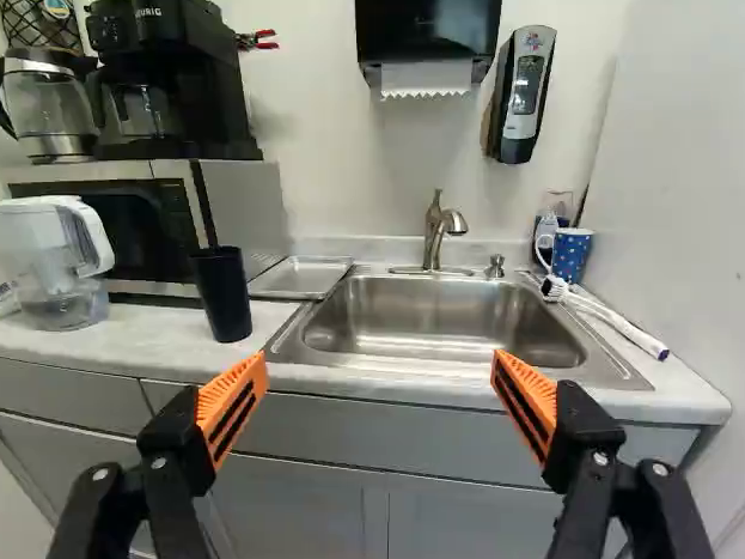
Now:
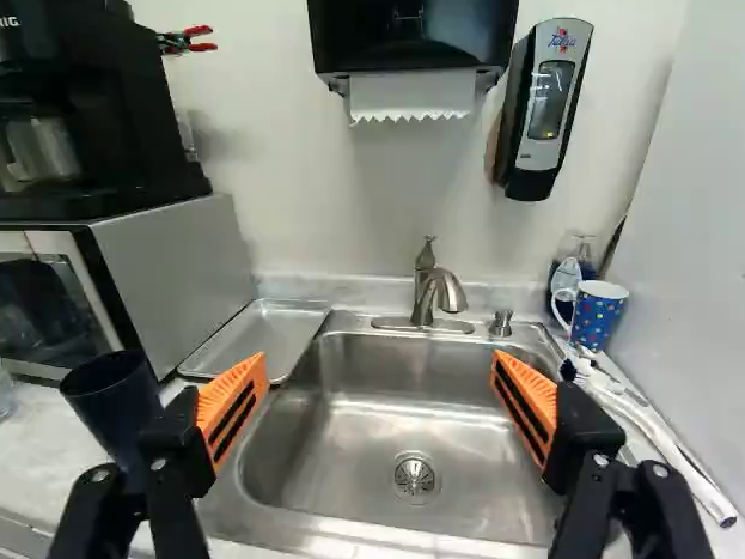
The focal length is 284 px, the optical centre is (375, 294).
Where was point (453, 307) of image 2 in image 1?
[458, 228]
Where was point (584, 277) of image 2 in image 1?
[560, 225]
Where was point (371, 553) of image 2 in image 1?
[405, 372]
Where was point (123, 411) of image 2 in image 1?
[229, 277]
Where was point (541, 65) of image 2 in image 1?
[519, 59]
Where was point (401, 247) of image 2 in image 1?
[412, 210]
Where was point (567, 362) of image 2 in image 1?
[546, 280]
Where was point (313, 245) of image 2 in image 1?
[339, 211]
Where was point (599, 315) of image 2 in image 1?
[571, 250]
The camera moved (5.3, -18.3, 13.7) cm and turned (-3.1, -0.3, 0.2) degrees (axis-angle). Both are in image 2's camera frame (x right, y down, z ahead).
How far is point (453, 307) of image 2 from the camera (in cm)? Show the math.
In image 1: (458, 228)
Lens distortion: small
Corrected for the turn = (458, 228) rotated by (3.1, 0.3, -0.2) degrees = (461, 211)
Parallax in y = 211 - 307 = -96 px
Pixels from centre = 211 - 294 = -83 px
Depth = (focal length · move down - pixels from centre · move ahead) / parallax = (284 · (-18.3) - (-83) · 13.7) / (-96) = (-5197.2 - (-1137.1)) / (-96) = -4060.1 / (-96) = 42.3 cm
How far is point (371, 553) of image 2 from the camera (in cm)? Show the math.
In image 1: (405, 372)
Lens distortion: small
Corrected for the turn = (405, 372) rotated by (3.1, 0.3, -0.2) degrees = (406, 356)
Parallax in y = 356 - 553 = -197 px
Pixels from centre = 356 - 294 = 62 px
Depth = (focal length · move down - pixels from centre · move ahead) / parallax = (284 · (-18.3) - 62 · 13.7) / (-197) = (-5197.2 - 849.4) / (-197) = -6046.6 / (-197) = 30.7 cm
